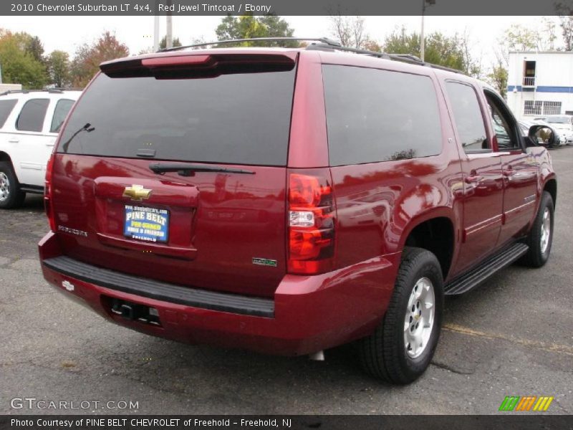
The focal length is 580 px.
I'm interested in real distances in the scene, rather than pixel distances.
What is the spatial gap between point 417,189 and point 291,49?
109 centimetres

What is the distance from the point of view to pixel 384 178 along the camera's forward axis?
10.2ft

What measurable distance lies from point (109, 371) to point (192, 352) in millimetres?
557

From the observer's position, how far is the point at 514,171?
4898mm

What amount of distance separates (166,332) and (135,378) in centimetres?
70

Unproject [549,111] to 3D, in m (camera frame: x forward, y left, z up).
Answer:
(52.03, -23.49, 9.26)

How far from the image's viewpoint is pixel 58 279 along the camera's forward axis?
3.42m

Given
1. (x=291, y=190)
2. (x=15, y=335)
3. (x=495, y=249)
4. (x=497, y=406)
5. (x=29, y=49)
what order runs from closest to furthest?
(x=291, y=190)
(x=497, y=406)
(x=15, y=335)
(x=495, y=249)
(x=29, y=49)

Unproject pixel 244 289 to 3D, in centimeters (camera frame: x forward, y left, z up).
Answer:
(286, 21, -36)

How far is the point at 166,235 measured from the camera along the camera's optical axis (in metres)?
2.97

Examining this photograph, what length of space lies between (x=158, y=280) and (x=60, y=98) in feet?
22.1

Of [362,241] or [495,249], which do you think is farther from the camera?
[495,249]

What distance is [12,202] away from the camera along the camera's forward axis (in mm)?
9219

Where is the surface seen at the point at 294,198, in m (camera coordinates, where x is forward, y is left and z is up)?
(2.67, -0.03, 0.08)

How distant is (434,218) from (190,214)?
1.61 metres

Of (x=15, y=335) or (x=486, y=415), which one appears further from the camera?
(x=15, y=335)

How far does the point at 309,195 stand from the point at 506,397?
5.67 feet

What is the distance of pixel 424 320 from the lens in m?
3.64

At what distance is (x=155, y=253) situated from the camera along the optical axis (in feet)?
9.91

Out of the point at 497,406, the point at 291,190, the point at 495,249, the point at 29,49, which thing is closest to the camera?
the point at 291,190

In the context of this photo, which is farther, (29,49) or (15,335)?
(29,49)

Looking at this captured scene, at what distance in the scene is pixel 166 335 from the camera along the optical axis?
3.04 meters

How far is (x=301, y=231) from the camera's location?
105 inches
